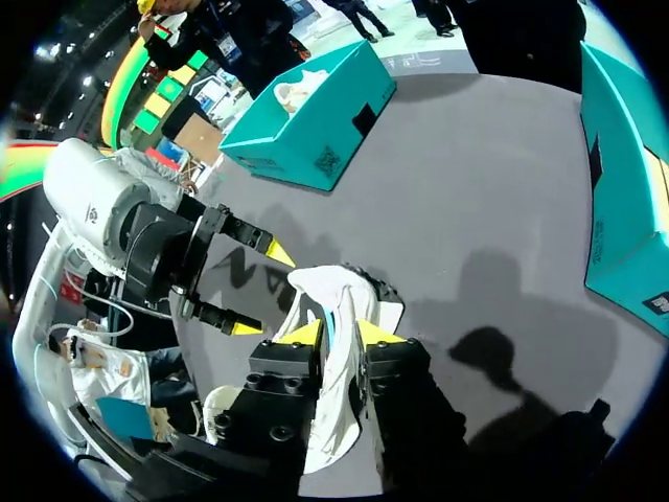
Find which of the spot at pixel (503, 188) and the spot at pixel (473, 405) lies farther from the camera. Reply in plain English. The spot at pixel (503, 188) is the more distant one.
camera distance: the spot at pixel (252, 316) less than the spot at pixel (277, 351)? no
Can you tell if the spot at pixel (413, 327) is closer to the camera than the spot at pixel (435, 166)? yes
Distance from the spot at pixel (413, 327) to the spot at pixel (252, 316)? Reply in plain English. My estimate is 29.2 centimetres.
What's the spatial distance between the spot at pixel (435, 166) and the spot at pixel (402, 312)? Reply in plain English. They're about 19.9 centimetres apart.
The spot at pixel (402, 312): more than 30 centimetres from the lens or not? no
